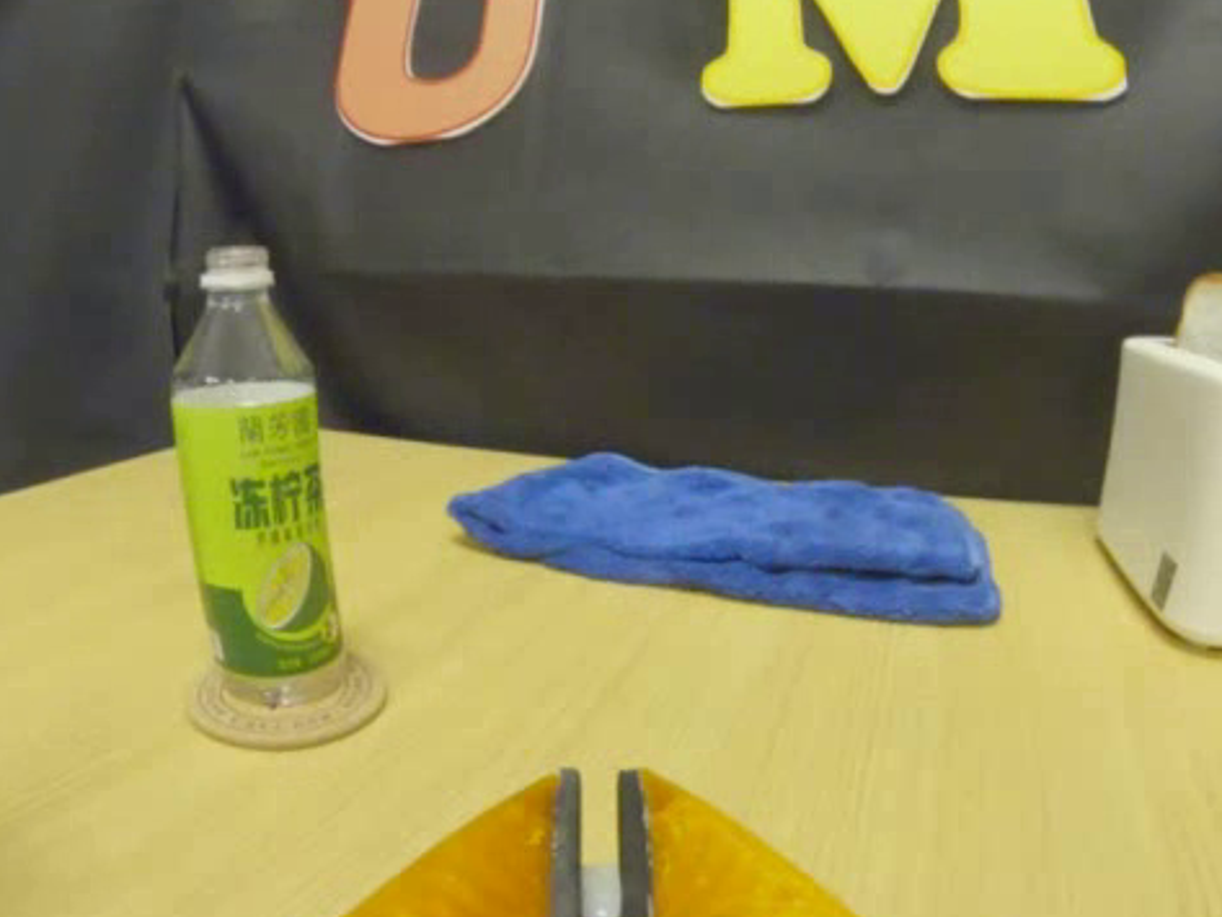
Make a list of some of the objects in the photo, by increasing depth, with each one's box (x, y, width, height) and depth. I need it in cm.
1. green labeled bottle: [171, 245, 209, 502]; 27.7 cm
2. round coaster: [189, 654, 196, 95]; 30.4 cm
3. blue towel: [450, 455, 550, 170]; 46.6 cm

